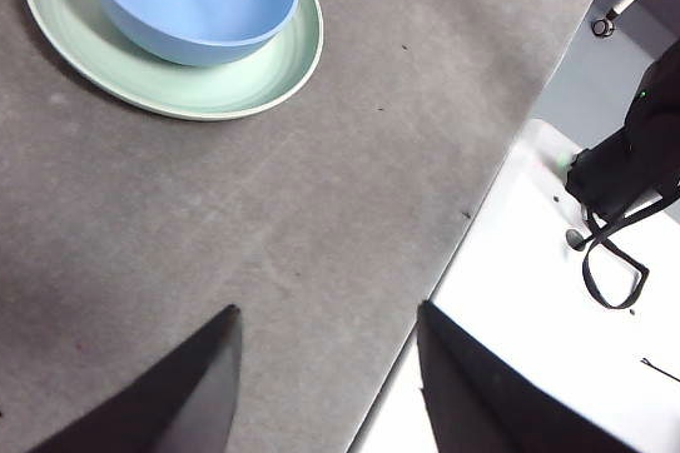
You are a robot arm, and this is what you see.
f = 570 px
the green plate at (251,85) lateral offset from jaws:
0.058 meters left
